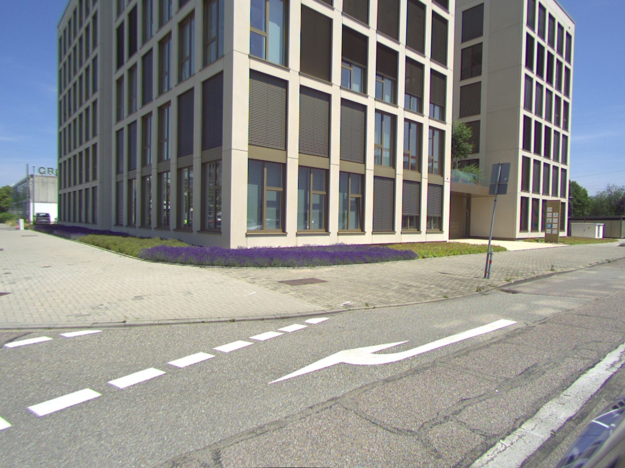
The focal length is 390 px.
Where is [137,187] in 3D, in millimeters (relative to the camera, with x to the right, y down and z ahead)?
(-10784, -2776, 23311)

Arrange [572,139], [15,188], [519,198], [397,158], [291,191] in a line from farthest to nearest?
[15,188], [572,139], [519,198], [397,158], [291,191]

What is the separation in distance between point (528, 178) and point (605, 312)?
3241 cm

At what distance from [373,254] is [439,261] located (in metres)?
3.14

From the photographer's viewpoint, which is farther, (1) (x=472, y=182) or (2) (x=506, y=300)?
(1) (x=472, y=182)

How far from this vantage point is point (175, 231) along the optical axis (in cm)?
1919

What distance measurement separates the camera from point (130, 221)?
25396 millimetres

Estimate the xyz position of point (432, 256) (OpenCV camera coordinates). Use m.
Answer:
(5.43, 0.99, 17.92)

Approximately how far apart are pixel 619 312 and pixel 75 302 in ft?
33.2

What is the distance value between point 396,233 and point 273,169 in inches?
353

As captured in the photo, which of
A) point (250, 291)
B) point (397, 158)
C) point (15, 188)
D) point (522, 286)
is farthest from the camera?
point (15, 188)

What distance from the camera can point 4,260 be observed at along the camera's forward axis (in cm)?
1224

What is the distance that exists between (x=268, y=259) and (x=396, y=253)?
6069mm

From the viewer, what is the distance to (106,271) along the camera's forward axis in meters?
10.5

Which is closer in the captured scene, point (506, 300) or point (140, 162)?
point (506, 300)

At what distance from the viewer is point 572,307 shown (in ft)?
26.6

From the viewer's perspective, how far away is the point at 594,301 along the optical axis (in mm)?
8724

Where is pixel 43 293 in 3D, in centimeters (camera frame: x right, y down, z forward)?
(-548, 116, 762)

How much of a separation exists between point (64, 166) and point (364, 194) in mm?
37892

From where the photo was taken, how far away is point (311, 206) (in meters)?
18.4

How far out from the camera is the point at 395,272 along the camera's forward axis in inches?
501

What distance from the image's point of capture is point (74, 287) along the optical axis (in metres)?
8.30

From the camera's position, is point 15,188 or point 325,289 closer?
point 325,289
